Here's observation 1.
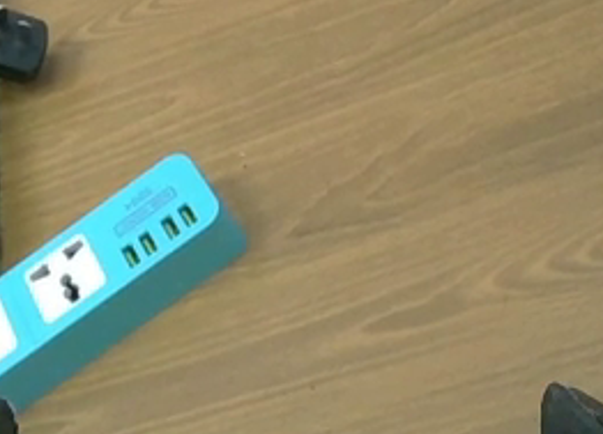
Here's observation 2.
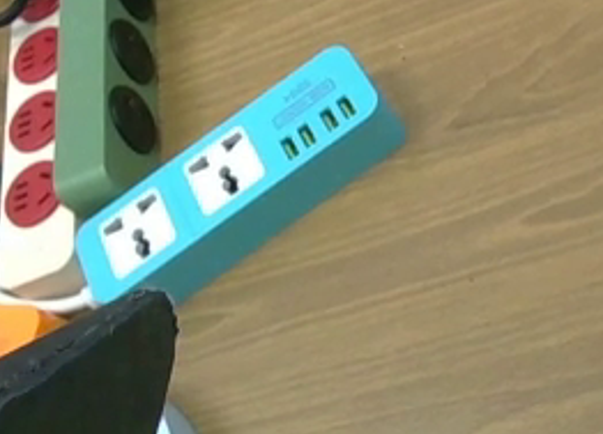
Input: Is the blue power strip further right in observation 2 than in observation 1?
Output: Yes.
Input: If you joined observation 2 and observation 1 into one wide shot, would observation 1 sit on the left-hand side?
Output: No.
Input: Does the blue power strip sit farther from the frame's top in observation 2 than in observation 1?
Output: No.
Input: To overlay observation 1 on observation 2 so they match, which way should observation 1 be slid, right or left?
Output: Right.
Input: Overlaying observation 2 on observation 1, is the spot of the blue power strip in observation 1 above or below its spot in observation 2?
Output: Below.
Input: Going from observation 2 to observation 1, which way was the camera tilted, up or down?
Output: Up.
